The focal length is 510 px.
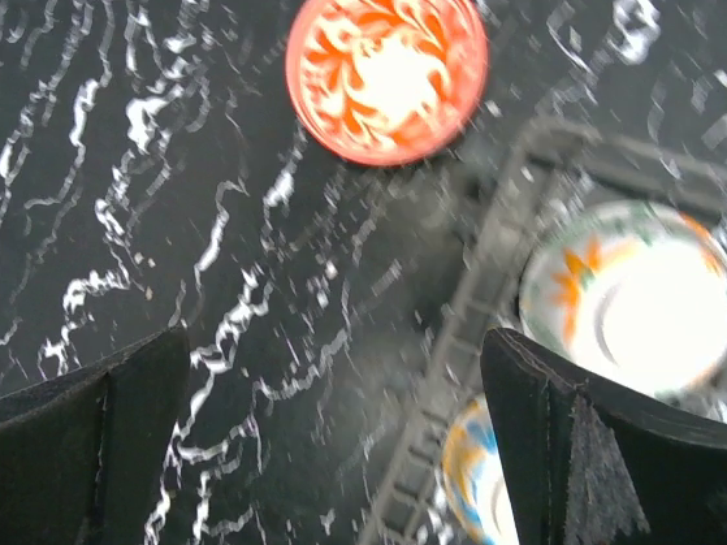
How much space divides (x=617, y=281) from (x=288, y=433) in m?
0.246

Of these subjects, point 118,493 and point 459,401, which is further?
point 459,401

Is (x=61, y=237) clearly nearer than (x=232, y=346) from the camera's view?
No

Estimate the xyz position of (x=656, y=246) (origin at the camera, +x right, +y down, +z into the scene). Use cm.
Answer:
(15.1, -1.3, 26.3)

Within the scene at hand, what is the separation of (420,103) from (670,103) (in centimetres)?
15.3

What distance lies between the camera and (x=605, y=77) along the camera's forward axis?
0.320 meters

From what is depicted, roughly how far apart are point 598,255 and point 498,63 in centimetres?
14.6

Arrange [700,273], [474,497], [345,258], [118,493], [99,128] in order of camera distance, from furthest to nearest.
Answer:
[99,128], [345,258], [474,497], [700,273], [118,493]

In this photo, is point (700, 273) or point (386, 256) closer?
point (700, 273)

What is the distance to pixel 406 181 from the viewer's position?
34.9cm

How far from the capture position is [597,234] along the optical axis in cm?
28.2

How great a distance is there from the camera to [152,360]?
0.389 ft

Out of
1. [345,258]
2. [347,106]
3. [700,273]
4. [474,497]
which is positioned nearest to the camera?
[700,273]

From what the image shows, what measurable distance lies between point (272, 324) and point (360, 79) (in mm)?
180

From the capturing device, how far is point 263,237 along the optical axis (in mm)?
372

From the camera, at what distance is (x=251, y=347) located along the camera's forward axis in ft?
1.239

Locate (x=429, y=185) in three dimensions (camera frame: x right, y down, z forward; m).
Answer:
(0.045, -0.059, 0.346)

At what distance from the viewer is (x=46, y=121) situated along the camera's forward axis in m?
0.406

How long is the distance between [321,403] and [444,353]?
96 mm

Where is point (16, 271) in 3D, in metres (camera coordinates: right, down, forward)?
(-0.287, -0.001, 0.418)

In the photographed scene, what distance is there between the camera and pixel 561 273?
285 mm

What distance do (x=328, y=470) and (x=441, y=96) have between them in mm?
269

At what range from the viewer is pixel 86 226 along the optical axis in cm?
40.2
